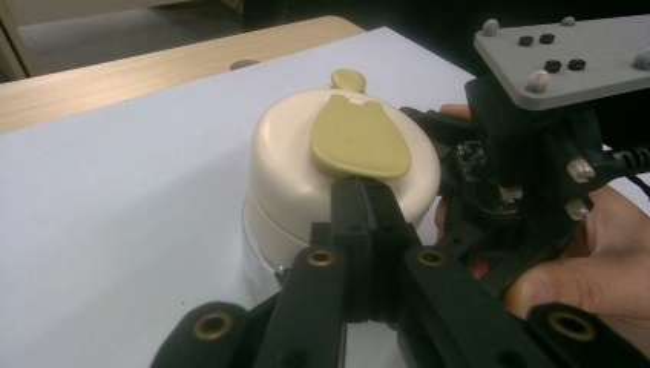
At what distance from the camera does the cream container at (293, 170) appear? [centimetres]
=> 10.1 centimetres
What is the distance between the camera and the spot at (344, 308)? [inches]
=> 2.4 inches
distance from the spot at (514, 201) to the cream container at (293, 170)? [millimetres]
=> 88 millimetres
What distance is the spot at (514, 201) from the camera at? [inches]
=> 5.0 inches
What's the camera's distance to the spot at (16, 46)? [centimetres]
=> 105.8 centimetres
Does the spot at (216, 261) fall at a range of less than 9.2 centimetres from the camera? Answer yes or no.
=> No
